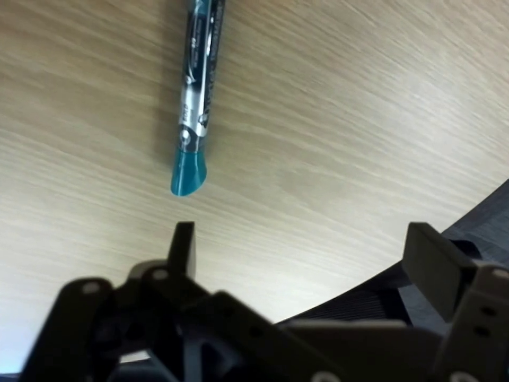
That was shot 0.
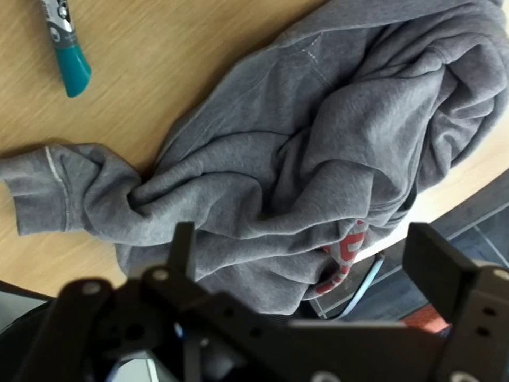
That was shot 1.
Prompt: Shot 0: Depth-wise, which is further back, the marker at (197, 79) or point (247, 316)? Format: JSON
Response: {"value": "marker at (197, 79)"}

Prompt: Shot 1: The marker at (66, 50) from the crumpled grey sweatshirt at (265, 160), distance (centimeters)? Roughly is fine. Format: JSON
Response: {"value_cm": 20}

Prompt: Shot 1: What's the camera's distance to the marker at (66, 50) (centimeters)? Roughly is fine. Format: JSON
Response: {"value_cm": 25}

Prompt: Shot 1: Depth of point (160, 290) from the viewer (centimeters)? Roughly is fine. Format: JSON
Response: {"value_cm": 11}

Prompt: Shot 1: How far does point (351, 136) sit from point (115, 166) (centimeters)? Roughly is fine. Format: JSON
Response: {"value_cm": 21}

